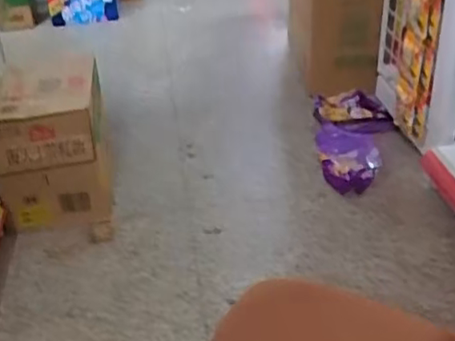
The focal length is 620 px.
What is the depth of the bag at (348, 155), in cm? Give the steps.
Opposite edges: (340, 128), (340, 194)
True span ≈ 14.7 cm
Span in the image = 194 − 128 = 66 px
Depth = focal length × true span / span in the image = 620 × 14.7 / 66 = 138.1 cm
